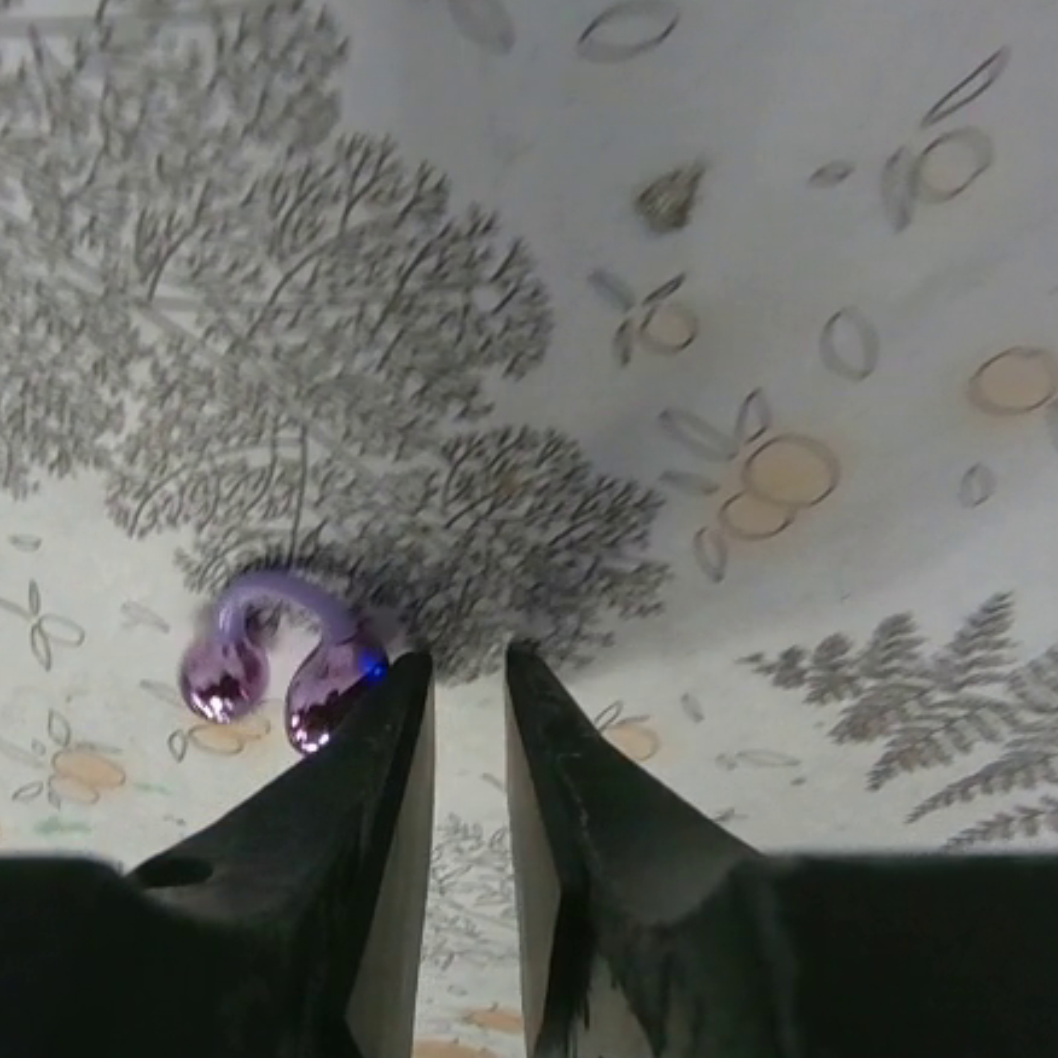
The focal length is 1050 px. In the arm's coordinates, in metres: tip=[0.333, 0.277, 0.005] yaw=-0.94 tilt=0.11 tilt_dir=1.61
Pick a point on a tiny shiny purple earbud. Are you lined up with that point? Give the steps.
Tiny shiny purple earbud: at (225, 670)
Going straight down, the gripper lands at: (468, 665)
Offset right in the picture: about -0.036 m
Offset up in the picture: about -0.001 m
Picture right, in the arm's axes = (cos(yaw), sin(yaw)) = (cos(-0.94), sin(-0.94)) = (0.590, -0.808)
Picture up, in the arm's axes = (-sin(yaw), cos(yaw)) = (0.808, 0.590)
Move = offset right * picture right + offset up * picture up = -0.036 * (0.590, -0.808) + (-0.001) * (0.808, 0.590) = (-0.022, 0.028) m
Goal = tip + move = (0.333, 0.277) + (-0.022, 0.028) = (0.311, 0.305) m
Distance to move = sqrt((-0.022)^2 + 0.028^2) = 0.036 m
Lined up (within 0.02 m)? 0.036 >= 0.02, so no
